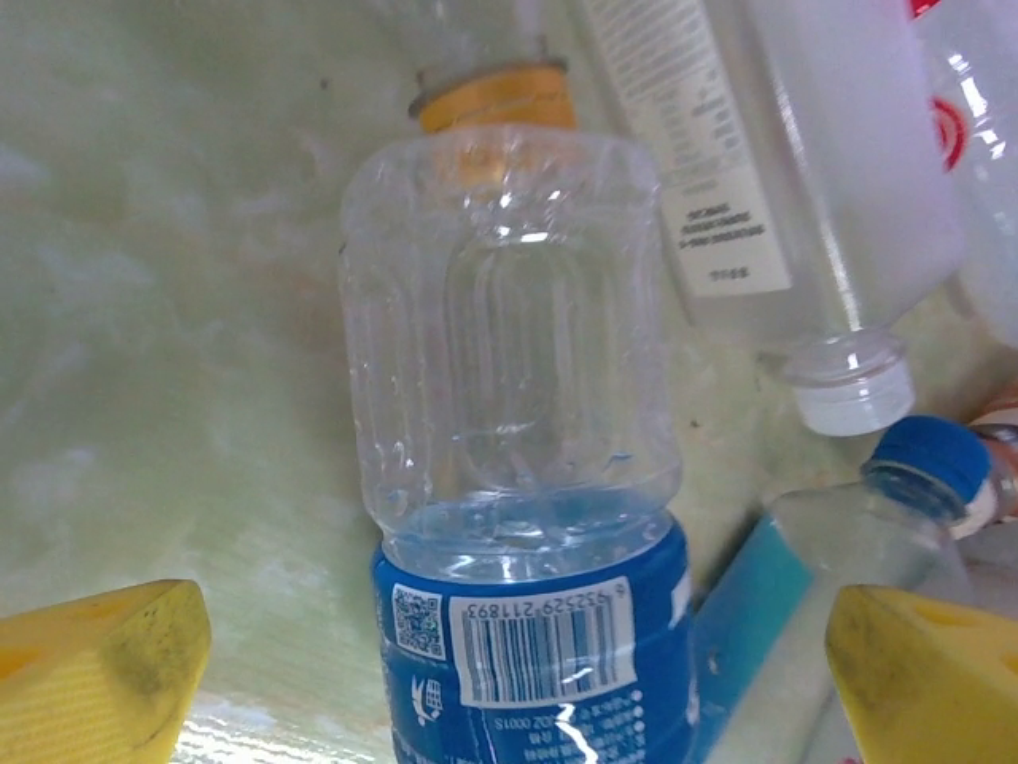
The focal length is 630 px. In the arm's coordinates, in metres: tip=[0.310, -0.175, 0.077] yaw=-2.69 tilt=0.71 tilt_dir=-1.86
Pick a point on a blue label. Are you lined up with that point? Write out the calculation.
Blue label: at (541, 656)
Where the gripper would land if lowered vertically: (495, 564)
Error right in the picture ~ 0.006 m
Error up in the picture ~ -0.015 m
Picture right, in the arm's axes = (cos(yaw), sin(yaw)) = (cos(-2.69), sin(-2.69)) = (-0.900, -0.436)
Picture up, in the arm's axes = (-sin(yaw), cos(yaw)) = (0.436, -0.900)
Move = error right * picture right + error up * picture up = 0.006 * (-0.900, -0.436) + (-0.015) * (0.436, -0.900) = (-0.012, 0.011) m
New position = tip + move = (0.310, -0.175) + (-0.012, 0.011) = (0.298, -0.164) m
Distance to move = sqrt((-0.012)**2 + 0.011**2) = 0.016 m
Lined up (within 0.02 m)? 0.016 < 0.02, so yes
